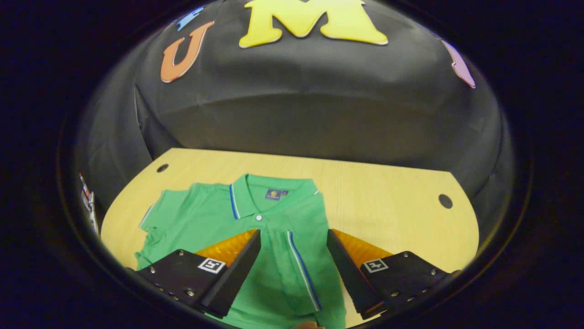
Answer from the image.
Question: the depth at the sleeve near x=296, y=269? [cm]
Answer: 15.1 cm

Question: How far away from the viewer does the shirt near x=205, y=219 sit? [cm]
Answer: 22.0 cm

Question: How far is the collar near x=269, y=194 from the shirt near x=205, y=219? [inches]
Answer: 5.4 in

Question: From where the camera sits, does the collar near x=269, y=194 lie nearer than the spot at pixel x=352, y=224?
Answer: No

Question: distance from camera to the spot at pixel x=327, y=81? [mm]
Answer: 262 mm

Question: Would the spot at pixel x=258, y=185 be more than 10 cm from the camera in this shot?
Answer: Yes

